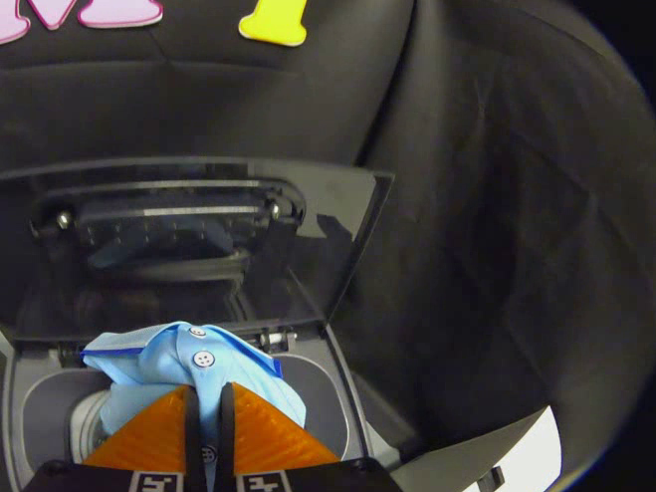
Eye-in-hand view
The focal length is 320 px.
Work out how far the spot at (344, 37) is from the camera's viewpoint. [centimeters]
About 53.1 cm
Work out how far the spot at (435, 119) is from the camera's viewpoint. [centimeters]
About 59.8 cm
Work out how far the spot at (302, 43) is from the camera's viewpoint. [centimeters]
About 51.1 cm
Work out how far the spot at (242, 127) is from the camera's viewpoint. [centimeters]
About 58.7 cm
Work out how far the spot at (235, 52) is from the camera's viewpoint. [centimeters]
About 47.4 cm
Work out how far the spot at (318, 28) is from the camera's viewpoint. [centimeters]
About 49.8 cm
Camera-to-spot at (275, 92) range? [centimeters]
About 56.5 cm
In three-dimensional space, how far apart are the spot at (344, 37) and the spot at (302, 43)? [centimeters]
About 10.0 cm
